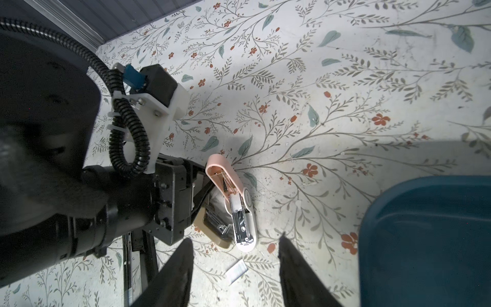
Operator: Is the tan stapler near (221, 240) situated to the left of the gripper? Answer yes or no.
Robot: Yes.
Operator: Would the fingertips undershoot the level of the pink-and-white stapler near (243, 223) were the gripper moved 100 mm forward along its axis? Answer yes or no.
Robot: No.
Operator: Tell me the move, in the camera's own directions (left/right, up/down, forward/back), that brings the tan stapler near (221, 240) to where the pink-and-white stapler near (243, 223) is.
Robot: 26 mm right, 22 mm up and 8 mm back.
